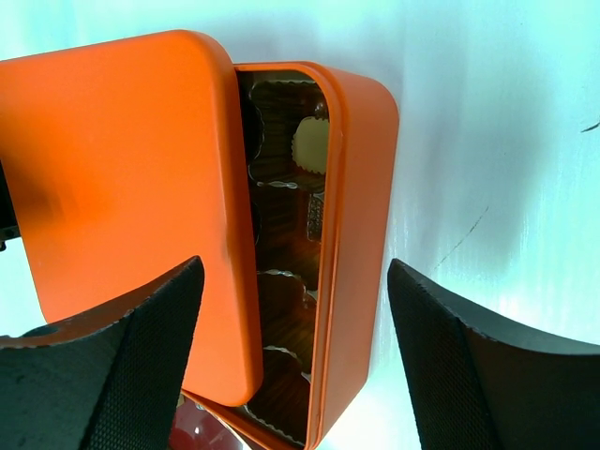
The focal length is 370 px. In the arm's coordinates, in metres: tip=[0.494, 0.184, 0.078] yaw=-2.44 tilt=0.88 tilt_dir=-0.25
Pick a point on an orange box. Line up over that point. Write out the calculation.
Orange box: pixel (360, 187)
Going straight down, the gripper lands at: (357, 241)
Gap right in the image ≈ 0.023 m
Gap up in the image ≈ 0.033 m
Image right, in the arm's axes = (cos(yaw), sin(yaw)) = (cos(-2.44), sin(-2.44)) = (-0.764, -0.645)
Image up, in the arm's axes = (-sin(yaw), cos(yaw)) = (0.645, -0.764)
Move = gap right × image right + gap up × image up = 0.023 × (-0.764, -0.645) + 0.033 × (0.645, -0.764) = (0.004, -0.040) m
Goal = tip + move = (0.494, 0.184) + (0.004, -0.040) = (0.498, 0.144) m
Distance to move = √(0.004² + (-0.040)²) = 0.040 m
Lined up to begin with (within 0.02 m)? 0.040 ≥ 0.02, so no
